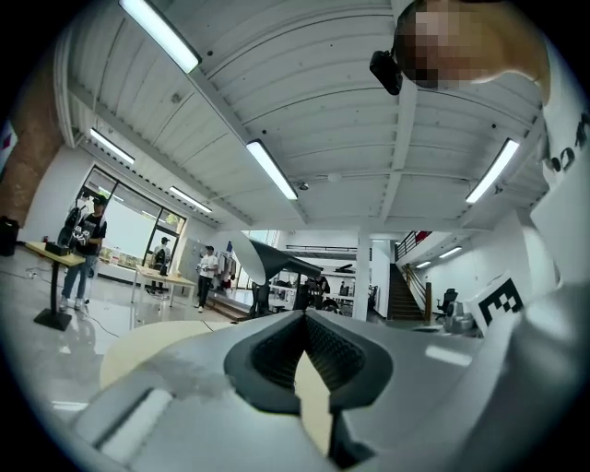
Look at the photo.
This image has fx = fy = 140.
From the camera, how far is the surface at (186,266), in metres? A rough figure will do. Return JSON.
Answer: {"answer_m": 3.2}
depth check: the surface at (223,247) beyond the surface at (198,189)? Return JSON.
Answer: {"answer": true}
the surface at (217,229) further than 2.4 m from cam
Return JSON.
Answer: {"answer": true}
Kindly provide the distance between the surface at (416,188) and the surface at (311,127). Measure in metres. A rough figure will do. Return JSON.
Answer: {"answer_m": 1.8}
